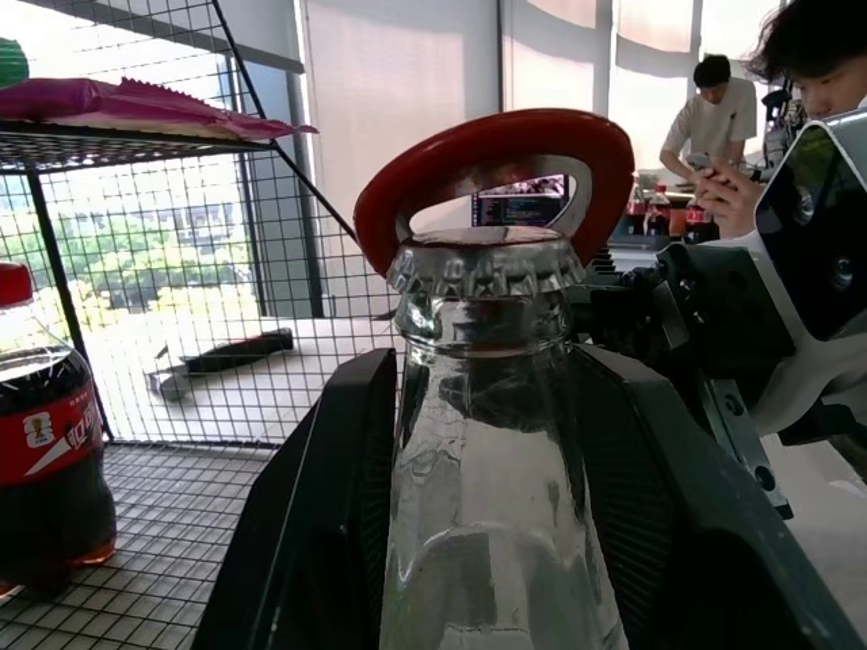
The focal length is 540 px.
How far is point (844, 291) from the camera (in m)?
0.136
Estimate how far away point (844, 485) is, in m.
0.298
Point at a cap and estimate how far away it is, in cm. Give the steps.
Position in the image: (489, 260)
Opposite edges: (393, 262), (579, 262)
Span in pixels = 579 − 393 = 186 px
Physical span ≈ 3.0 cm
Distance = focal length × physical span ÷ span in pixels = 540 × 3.0 ÷ 186 = 8.7 cm
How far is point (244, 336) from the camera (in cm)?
61.2
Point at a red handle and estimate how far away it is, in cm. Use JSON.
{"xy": [426, 175], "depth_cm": 8.1}
